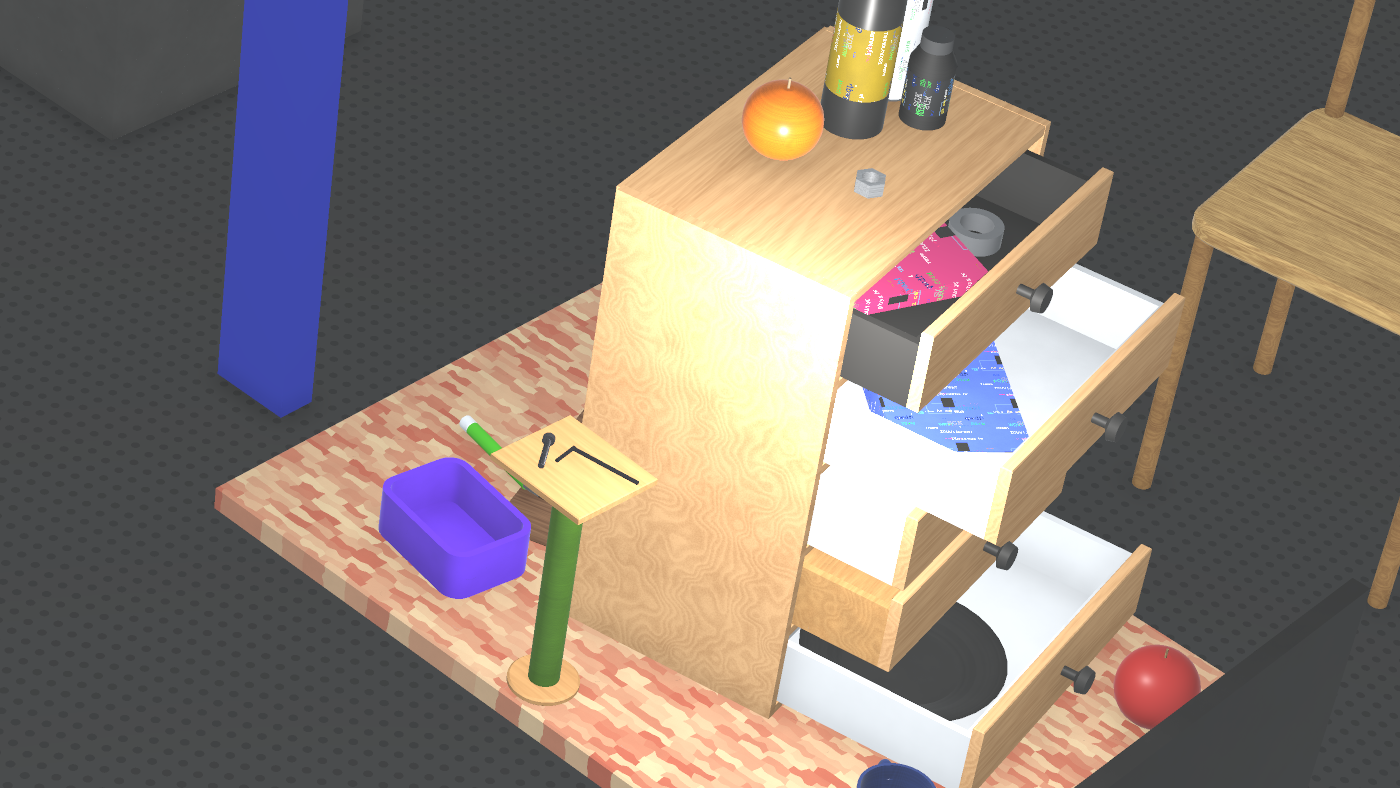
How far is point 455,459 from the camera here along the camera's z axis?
365.1cm

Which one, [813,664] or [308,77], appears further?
[308,77]

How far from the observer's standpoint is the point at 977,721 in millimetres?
3407

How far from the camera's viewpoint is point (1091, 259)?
5.826m

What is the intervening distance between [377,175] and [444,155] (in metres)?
0.124

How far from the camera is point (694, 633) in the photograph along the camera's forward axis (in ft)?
11.443

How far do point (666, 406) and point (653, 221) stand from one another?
0.187 m

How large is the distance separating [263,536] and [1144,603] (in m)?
1.855

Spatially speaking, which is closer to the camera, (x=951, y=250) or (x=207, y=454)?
(x=951, y=250)

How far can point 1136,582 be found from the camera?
3.623 m

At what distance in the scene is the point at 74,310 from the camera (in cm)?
537.0

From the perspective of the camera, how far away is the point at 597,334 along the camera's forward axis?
337.8cm

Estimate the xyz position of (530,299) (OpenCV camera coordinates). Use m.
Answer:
(-0.250, -0.139, 5.541)

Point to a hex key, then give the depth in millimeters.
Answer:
(598, 462), 3338 millimeters

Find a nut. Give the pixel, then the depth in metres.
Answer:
(869, 183), 3.323 metres

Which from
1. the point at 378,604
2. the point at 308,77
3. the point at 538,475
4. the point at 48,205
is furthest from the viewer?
the point at 48,205

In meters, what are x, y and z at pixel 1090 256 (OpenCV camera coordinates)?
(0.605, -0.213, 5.832)

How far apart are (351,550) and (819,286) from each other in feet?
2.071

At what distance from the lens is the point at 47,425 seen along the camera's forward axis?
202.86 inches
